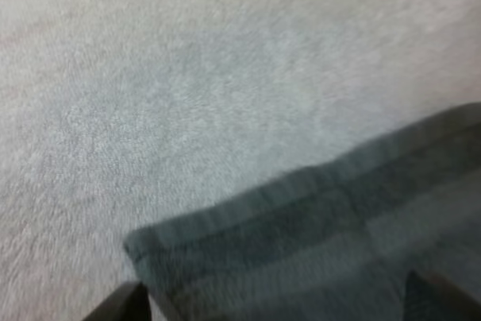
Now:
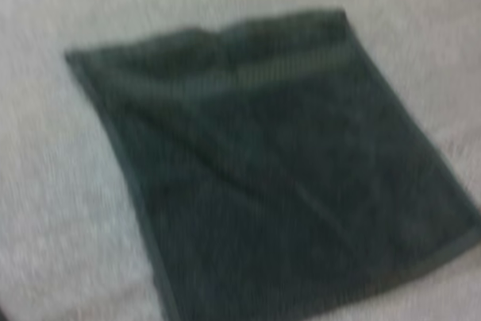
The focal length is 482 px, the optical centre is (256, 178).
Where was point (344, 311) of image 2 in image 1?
out of view
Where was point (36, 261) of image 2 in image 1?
out of view
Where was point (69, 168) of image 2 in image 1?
out of view
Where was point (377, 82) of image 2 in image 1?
out of view
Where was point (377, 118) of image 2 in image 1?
out of view
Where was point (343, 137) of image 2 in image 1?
out of view
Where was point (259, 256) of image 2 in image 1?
out of view
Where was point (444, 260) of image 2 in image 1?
out of view
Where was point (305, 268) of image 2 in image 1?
out of view
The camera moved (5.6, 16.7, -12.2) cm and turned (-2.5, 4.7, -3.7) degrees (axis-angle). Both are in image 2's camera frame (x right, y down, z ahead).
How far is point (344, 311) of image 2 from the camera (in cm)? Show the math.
Match in image 1: out of view, so can't triangulate
Depth by eye ≈ 35.6 cm
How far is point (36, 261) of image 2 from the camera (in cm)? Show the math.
Match in image 1: out of view, so can't triangulate
Depth by eye ≈ 31.8 cm
